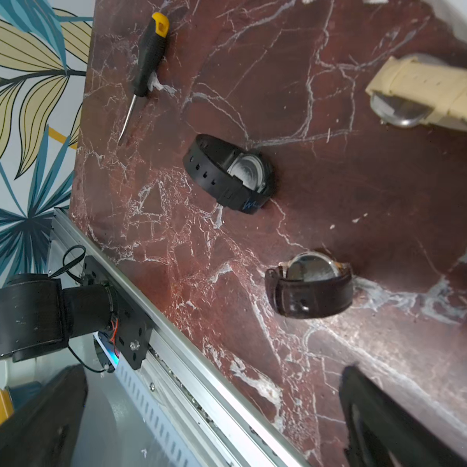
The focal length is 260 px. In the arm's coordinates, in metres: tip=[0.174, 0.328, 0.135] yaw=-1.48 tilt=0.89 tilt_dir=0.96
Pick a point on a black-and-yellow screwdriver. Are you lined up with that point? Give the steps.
Black-and-yellow screwdriver: at (153, 43)
Going straight down, the gripper lands at: (330, 316)
Gap right in the image ≈ -0.179 m
Gap up in the image ≈ 0.263 m
Image right, in the arm's axes = (cos(yaw), sin(yaw)) = (cos(-1.48), sin(-1.48)) = (0.091, -0.996)
Image up, in the arm's axes = (-sin(yaw), cos(yaw)) = (0.996, 0.091)
Move = gap right × image right + gap up × image up = -0.179 × (0.091, -0.996) + 0.263 × (0.996, 0.091) = (0.246, 0.202) m
Target = tip + move = (0.174, 0.328) + (0.246, 0.202) = (0.420, 0.530) m
Length of the move = √(0.246² + 0.202²) = 0.318 m
Lined up (within 0.02 m)? 0.318 ≥ 0.02, so no
